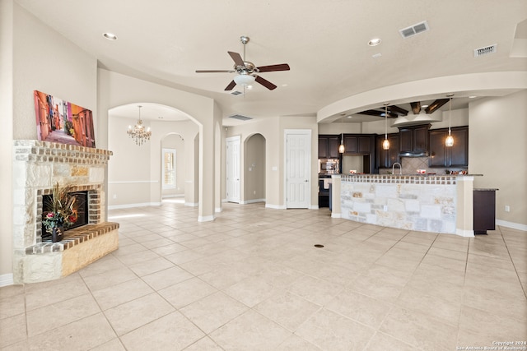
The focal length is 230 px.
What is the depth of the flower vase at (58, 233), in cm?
283.6
